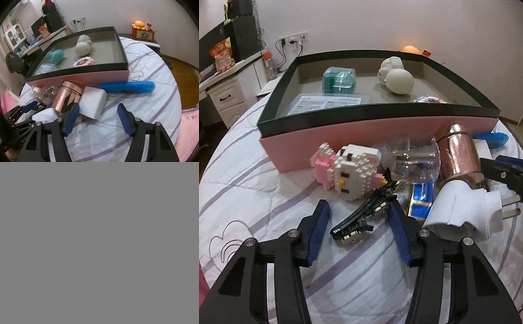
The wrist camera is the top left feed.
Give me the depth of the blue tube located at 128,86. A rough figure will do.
12 cm, roughly.
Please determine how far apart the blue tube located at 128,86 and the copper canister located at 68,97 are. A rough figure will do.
Just about 10 cm.
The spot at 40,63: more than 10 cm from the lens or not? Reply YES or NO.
YES.
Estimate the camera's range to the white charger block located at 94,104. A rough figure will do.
Roughly 12 cm.
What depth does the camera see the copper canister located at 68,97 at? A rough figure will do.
12 cm from the camera.
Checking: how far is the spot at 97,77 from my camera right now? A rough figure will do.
13 cm.
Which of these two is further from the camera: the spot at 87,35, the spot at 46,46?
It would be the spot at 46,46.
